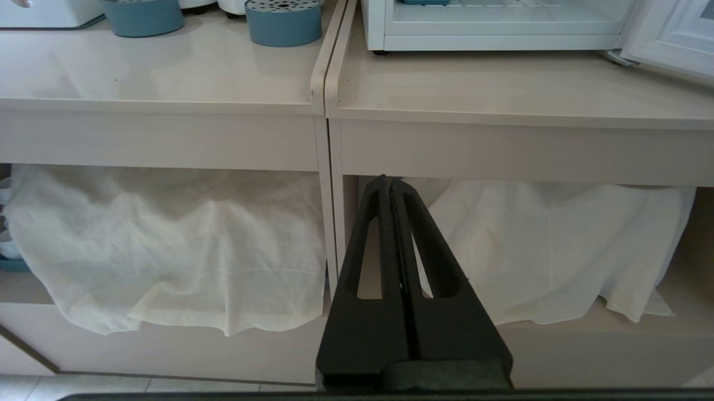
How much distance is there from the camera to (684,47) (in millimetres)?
435

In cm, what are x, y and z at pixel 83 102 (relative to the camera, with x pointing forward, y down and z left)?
(43.0, -12.0, 32.6)

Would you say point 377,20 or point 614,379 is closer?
point 377,20

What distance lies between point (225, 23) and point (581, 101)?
0.583m

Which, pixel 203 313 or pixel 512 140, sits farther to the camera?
pixel 203 313

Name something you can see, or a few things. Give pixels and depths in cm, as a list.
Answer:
- table [501,94]: 44.1 cm
- white cloth [167,244]: 73.5 cm

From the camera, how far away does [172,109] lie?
43.1 cm

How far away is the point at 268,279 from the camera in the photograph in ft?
2.472

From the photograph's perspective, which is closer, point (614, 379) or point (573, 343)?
point (573, 343)

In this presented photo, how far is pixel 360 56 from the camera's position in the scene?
524 millimetres

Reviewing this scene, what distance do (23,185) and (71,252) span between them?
181 mm

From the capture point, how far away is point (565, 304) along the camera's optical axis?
0.736 m

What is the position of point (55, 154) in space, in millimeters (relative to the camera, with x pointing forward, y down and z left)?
(492, -66, 411)

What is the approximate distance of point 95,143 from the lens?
473 mm

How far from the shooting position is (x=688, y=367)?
826 mm

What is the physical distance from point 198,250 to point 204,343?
28.0 cm

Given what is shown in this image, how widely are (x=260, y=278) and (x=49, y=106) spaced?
44.7 cm

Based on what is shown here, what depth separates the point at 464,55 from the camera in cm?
52.9
